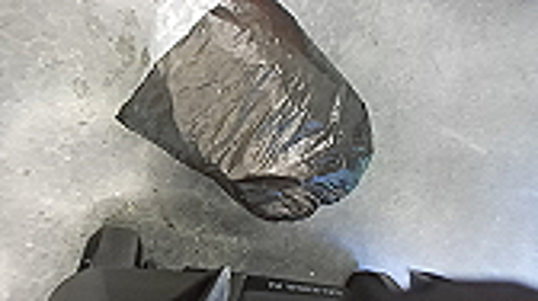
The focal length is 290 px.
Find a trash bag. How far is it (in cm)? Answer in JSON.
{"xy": [257, 113], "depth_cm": 34.6}
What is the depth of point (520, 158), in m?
1.06
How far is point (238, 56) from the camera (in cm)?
32.5
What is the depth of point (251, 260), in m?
0.61
